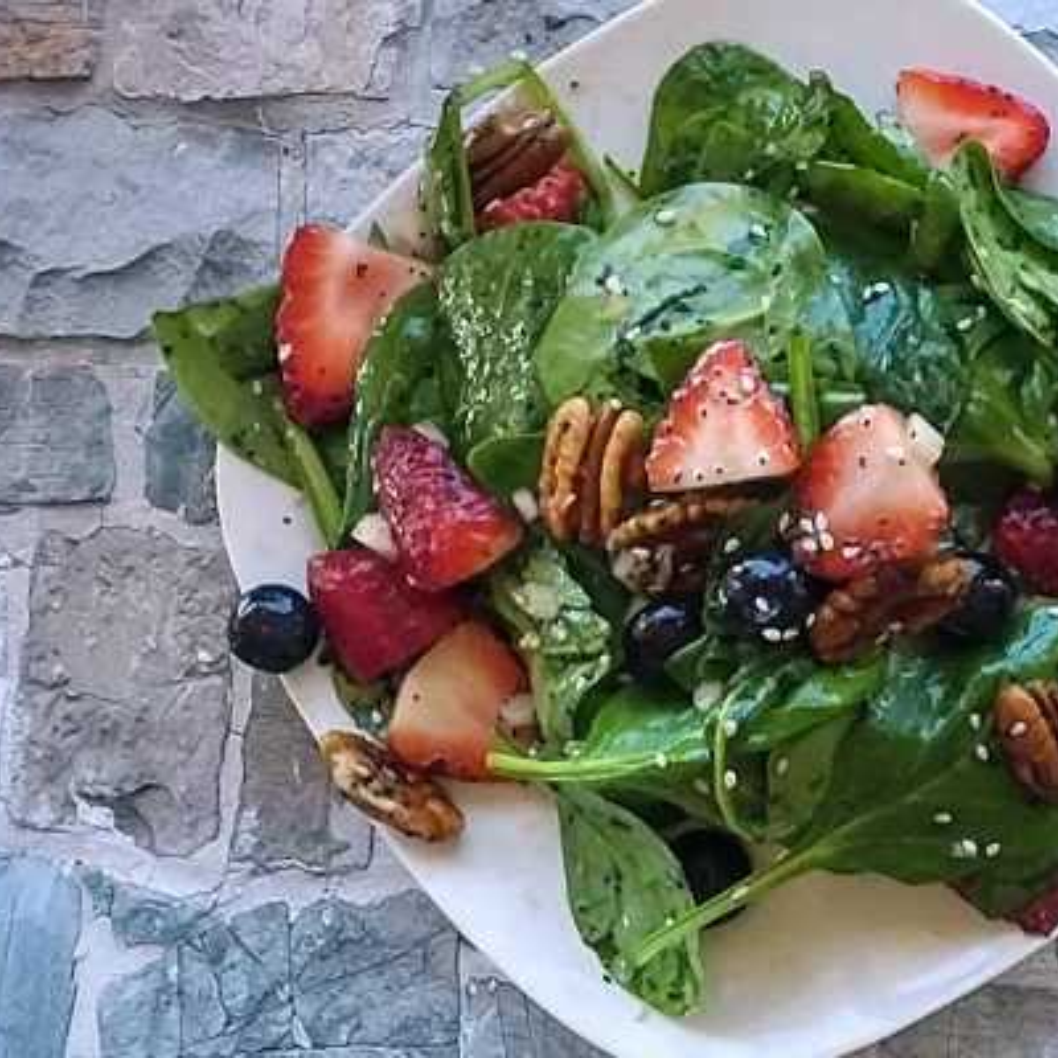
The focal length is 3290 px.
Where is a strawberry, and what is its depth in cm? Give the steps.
Position in the image: (331, 318)
Opposite edges: (302, 424), (355, 242)
Span in the image = √((355 - 302)² + (424 - 242)²) = 190 px
Actual span ≈ 3.4 cm
Distance from the camera = focal length · actual span / span in the image = 3290 · 3.4 / 190 = 58.9 cm
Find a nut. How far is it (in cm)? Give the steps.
Position in the image: (887, 607)
Opposite edges: (810, 644), (972, 567)
Span in the image = √((972 - 810)² + (644 - 567)²) = 179 px
Actual span ≈ 3.0 cm
Distance from the camera = focal length · actual span / span in the image = 3290 · 3.0 / 179 = 55.1 cm
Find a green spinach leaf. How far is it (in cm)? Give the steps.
Position in the image: (628, 900)
Opposite edges: (575, 789), (683, 1014)
Span in the image = √((683 - 575)² + (1014 - 789)²) = 250 px
Actual span ≈ 4.3 cm
Distance from the camera = focal length · actual span / span in the image = 3290 · 4.3 / 250 = 56.6 cm
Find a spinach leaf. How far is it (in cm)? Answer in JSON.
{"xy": [950, 773], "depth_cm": 54.5}
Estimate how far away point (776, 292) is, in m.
0.554
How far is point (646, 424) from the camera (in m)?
0.557
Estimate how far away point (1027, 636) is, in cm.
54.4
